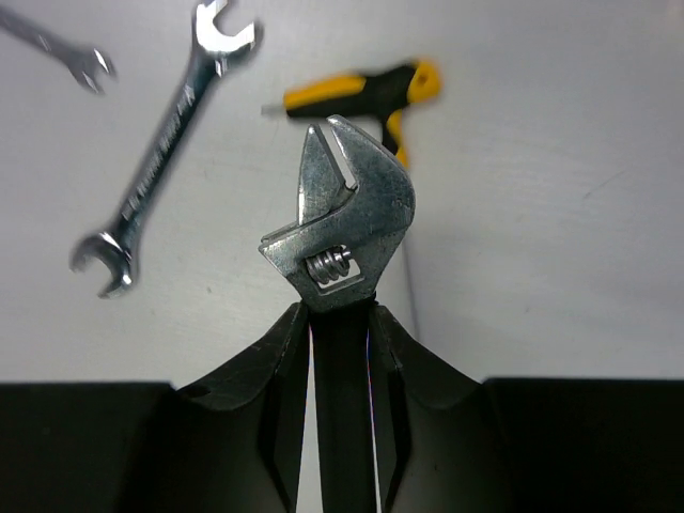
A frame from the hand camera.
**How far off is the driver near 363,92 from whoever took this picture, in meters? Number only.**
0.204

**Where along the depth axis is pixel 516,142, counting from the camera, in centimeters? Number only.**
21.6

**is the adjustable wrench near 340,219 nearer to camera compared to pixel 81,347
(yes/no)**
yes

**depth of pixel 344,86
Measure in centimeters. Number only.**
20.6

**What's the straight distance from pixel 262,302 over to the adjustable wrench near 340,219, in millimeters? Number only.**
131

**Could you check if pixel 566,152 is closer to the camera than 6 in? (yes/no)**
no

